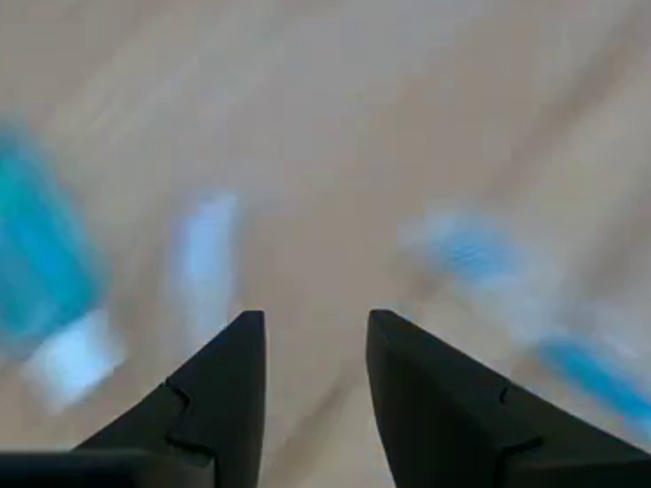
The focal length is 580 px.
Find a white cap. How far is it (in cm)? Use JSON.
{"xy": [80, 355], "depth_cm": 19.8}
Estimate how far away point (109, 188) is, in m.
0.203
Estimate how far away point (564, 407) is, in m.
0.216
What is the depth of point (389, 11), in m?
0.219
